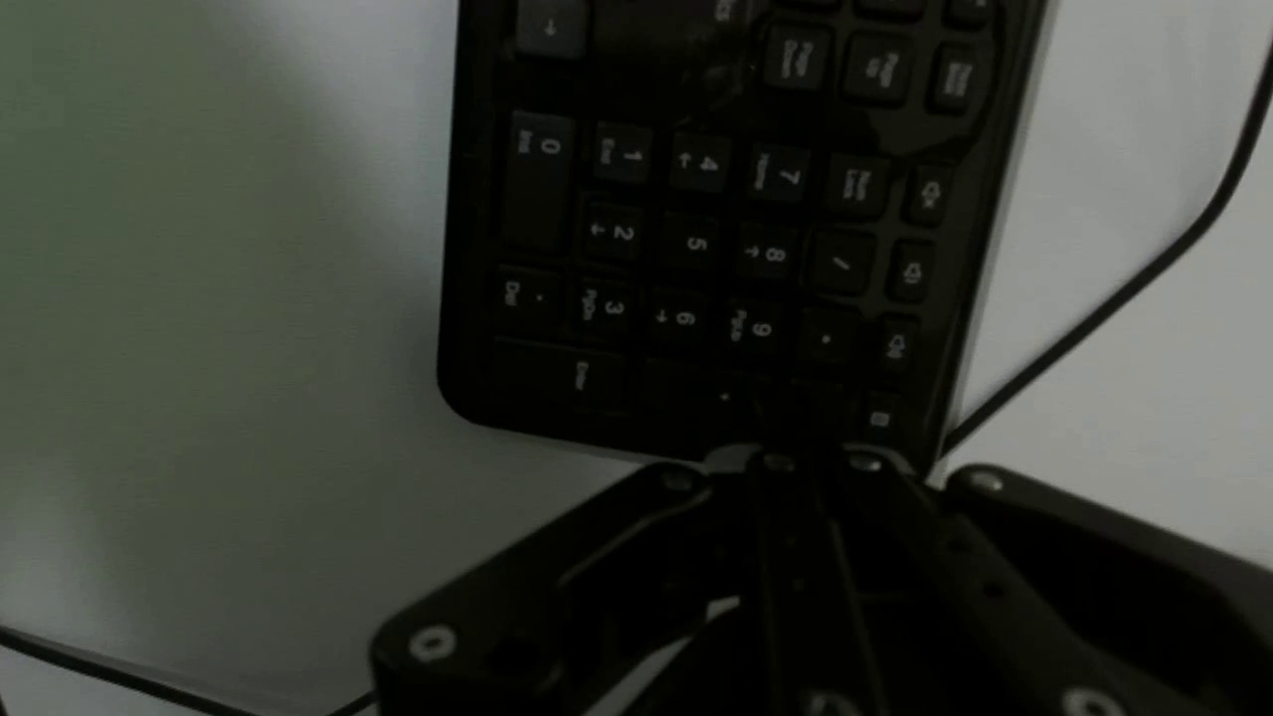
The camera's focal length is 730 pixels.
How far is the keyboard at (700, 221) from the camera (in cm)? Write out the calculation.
Real span ~ 13.6 cm
Opposite edges: (448, 208), (989, 236)
Span in pixels = sqrt((989 - 448)**2 + (236 - 208)**2) = 542 px
Distance = focal length * real span / span in pixels = 730 * 13.6 / 542 = 18.3 cm
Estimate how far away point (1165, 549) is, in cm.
10.2
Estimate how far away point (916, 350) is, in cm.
18.6
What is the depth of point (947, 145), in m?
0.17
